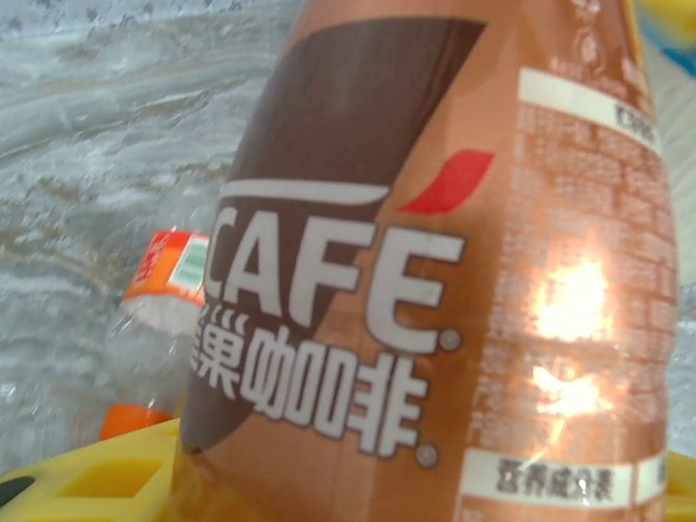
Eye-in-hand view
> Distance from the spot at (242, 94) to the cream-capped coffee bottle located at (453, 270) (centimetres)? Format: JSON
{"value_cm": 42.0}
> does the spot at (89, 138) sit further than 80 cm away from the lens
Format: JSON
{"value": false}
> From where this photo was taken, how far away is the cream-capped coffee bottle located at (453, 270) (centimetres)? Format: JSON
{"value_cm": 4.6}
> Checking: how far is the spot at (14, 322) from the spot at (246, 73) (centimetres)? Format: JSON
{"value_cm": 28.7}
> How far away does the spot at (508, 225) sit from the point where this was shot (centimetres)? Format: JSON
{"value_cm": 4.6}
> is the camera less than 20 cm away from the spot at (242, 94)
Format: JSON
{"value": false}
